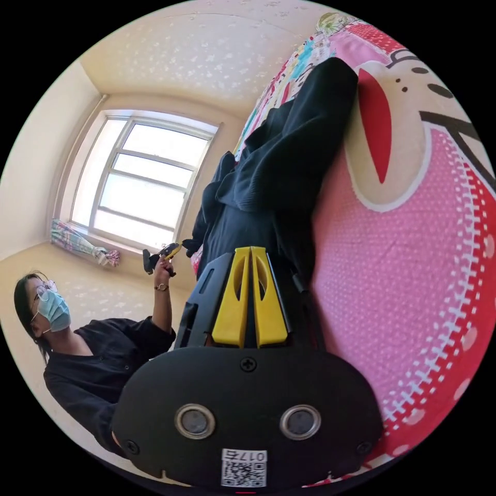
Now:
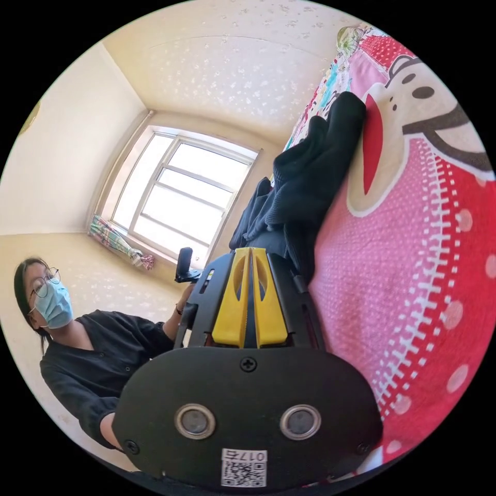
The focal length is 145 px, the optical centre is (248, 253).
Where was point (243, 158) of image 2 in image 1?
[202, 133]
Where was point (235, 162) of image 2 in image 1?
[194, 138]
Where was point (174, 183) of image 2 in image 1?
[130, 168]
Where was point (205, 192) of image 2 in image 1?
[163, 174]
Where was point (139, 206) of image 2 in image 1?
[96, 200]
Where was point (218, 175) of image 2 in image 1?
[176, 153]
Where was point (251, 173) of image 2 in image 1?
[211, 148]
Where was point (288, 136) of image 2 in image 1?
[250, 108]
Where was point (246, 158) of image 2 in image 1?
[205, 133]
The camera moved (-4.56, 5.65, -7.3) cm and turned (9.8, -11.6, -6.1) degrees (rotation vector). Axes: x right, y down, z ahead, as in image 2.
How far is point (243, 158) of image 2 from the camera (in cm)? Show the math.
In image 1: (202, 133)
Lens distortion: too large to triangulate
Estimated depth ≈ 233.5 cm
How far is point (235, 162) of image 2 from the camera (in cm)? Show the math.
In image 1: (194, 138)
Lens distortion: too large to triangulate
Estimated depth ≈ 237.5 cm
